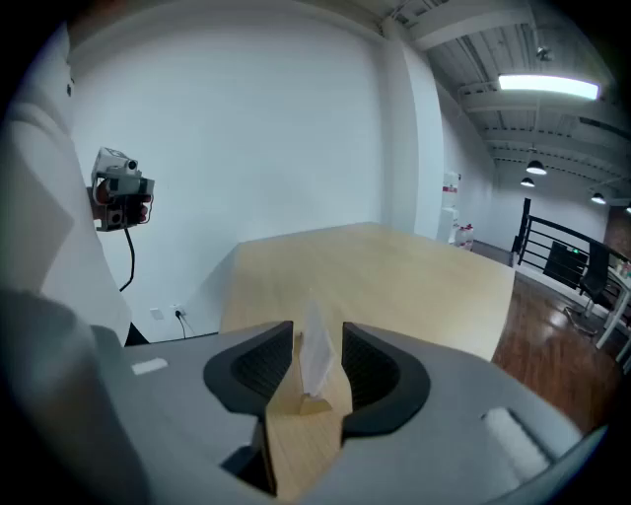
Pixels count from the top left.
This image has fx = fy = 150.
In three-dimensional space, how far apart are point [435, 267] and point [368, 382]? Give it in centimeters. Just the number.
53.6

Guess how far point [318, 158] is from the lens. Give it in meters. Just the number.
0.874

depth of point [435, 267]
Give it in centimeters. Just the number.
44.2

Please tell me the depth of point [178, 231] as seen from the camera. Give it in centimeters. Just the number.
68.4

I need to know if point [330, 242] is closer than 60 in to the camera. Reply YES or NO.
YES

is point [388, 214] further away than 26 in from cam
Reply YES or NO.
YES

